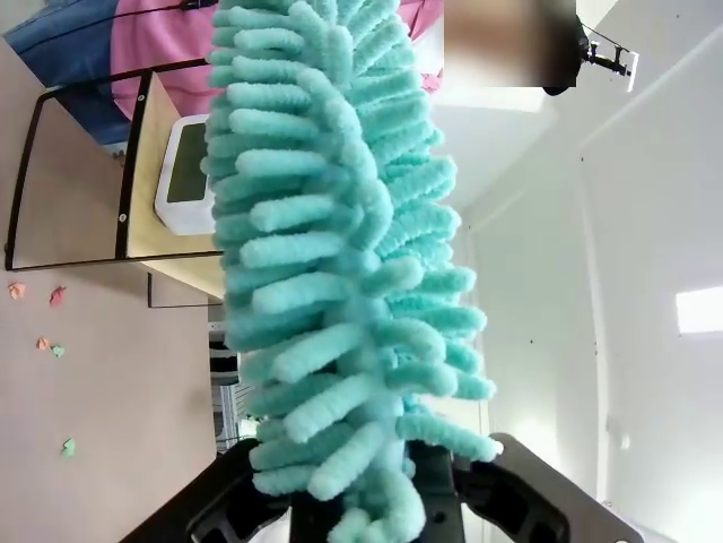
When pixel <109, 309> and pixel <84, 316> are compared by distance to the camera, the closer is pixel <84, 316>.
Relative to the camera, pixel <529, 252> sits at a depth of 2856mm.
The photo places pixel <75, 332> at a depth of 422mm.
